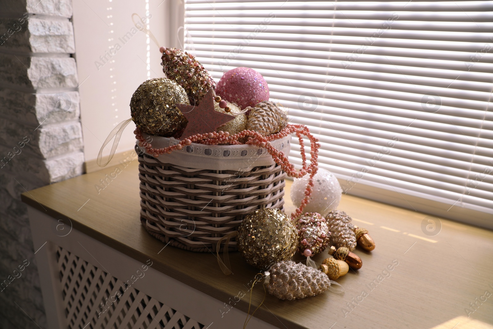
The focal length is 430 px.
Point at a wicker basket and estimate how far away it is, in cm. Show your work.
Pixel: (206, 190)
Edges: (141, 207), (283, 172)
Size in pixels = sqrt((283 - 141)**2 + (207 - 172)**2) = 146 px
Physical size ~ 20.2 cm
Depth = focal length * physical size / size in pixels = 430 * 20.2 / 146 = 59.5 cm
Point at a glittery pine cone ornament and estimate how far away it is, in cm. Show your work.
Pixel: (295, 281)
Edges: (265, 279), (330, 282)
Size in pixels = sqrt((330 - 265)**2 + (282 - 279)**2) = 65 px
Physical size ~ 8.1 cm
Depth = focal length * physical size / size in pixels = 430 * 8.1 / 65 = 53.6 cm
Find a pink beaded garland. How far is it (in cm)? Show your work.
Pixel: (259, 143)
Edges: (133, 131), (317, 161)
Size in pixels = sqrt((317 - 133)**2 + (161 - 131)**2) = 186 px
Physical size ~ 25.5 cm
Depth = focal length * physical size / size in pixels = 430 * 25.5 / 186 = 59.0 cm
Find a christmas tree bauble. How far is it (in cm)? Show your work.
Pixel: (266, 237)
Edges: (239, 252), (292, 224)
Size in pixels = sqrt((292 - 239)**2 + (252 - 224)**2) = 60 px
Physical size ~ 7.8 cm
Depth = focal length * physical size / size in pixels = 430 * 7.8 / 60 = 55.9 cm
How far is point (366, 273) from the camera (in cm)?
60.5
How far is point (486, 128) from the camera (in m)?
0.71
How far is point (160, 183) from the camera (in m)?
0.60
